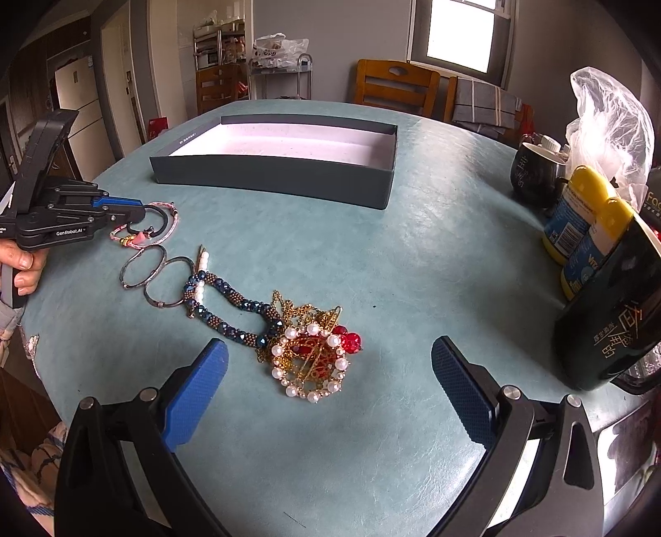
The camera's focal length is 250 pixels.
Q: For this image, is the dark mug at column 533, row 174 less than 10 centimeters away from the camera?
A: Nope.
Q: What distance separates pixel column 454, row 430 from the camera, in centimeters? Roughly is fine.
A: 10 centimeters.
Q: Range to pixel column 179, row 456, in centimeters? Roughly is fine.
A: 9 centimeters.
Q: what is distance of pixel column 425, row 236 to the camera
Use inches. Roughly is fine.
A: 8 inches.
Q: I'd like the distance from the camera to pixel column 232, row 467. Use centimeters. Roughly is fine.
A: 9 centimeters.
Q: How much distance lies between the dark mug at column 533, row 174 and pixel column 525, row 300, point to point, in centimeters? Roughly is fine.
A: 20 centimeters.
